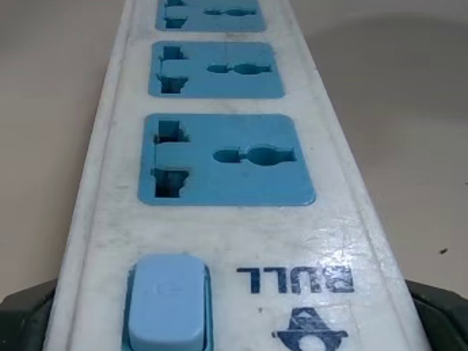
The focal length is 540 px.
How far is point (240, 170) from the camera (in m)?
0.11
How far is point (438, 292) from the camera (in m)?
0.09
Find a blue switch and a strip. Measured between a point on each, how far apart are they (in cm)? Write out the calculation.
Blue switch: at (170, 311), depth ≈ 7.6 cm
Strip: at (232, 195), depth ≈ 10.1 cm
Gap across the image ≈ 2.2 cm
Depth gap = 10.1 − 7.6 = 2.5 cm
Straight-line distance = √(gap across the image² + depth gap²) = √(2.2² + 2.5²) = 3.3 cm
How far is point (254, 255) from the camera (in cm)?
8.9
